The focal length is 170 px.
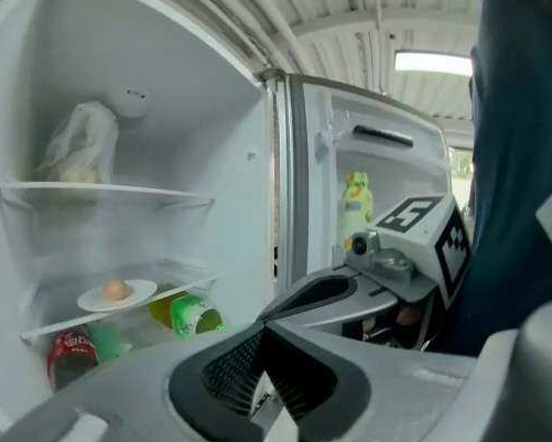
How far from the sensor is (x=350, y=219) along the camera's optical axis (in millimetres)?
256

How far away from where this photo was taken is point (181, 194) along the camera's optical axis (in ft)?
1.084

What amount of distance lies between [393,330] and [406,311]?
0.96 inches

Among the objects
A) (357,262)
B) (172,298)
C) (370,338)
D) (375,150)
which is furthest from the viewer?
(172,298)

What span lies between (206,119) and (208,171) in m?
0.150

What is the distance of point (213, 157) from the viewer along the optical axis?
41.9 centimetres

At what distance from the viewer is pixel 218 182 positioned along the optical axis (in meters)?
0.408

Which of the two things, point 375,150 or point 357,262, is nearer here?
point 357,262

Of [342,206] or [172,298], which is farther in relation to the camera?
[172,298]

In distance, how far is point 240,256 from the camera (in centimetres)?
37.2

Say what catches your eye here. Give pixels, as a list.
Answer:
- pale bag (80, 144)

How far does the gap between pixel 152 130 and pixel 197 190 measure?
9.23 inches

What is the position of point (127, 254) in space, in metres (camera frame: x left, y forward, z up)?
(0.477, 0.415, -0.094)

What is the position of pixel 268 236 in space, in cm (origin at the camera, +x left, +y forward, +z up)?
(1.6, 34.1, -3.2)

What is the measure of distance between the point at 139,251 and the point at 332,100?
27.07 inches

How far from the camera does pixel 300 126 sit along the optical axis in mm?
313

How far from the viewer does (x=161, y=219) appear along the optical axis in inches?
20.98

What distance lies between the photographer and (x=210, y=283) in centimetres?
41.6
